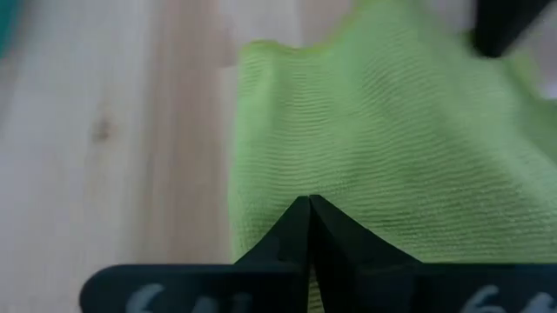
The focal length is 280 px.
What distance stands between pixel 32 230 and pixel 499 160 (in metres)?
0.176

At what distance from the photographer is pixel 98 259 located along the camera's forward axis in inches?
4.05

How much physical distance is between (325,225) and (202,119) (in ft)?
0.240

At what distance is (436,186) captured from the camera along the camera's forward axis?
0.099 metres

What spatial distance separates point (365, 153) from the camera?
104 mm

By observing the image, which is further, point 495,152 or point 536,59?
point 536,59

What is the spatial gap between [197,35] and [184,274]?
0.134 m

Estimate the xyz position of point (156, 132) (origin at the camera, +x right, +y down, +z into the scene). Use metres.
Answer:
(-0.054, -0.012, 0.121)

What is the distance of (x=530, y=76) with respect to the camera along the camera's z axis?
118 mm

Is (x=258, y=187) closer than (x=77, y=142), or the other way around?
(x=258, y=187)

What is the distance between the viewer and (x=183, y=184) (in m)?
0.112

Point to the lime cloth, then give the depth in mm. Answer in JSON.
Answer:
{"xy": [392, 156], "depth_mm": 103}

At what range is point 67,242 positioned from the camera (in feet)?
0.348

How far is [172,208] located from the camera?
4.27 inches

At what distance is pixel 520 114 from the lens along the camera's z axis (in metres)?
0.110

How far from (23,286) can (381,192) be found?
133 millimetres

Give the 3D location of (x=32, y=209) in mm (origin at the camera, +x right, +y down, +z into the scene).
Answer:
(-100, 20, 112)
